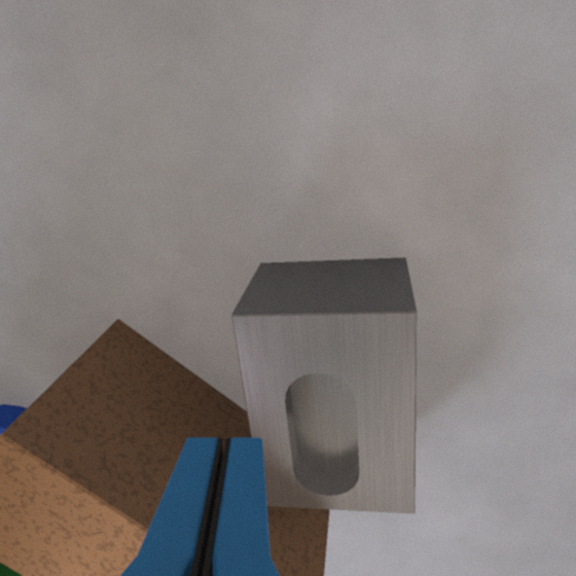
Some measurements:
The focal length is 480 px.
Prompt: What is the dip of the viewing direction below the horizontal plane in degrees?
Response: 64 degrees

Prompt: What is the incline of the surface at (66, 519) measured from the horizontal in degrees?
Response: 0 degrees

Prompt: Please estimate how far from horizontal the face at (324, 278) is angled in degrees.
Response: 90 degrees

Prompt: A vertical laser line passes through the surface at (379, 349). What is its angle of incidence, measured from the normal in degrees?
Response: 0 degrees

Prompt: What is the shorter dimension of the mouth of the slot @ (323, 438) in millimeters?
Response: 25 mm

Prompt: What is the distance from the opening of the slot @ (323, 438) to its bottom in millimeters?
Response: 12 mm

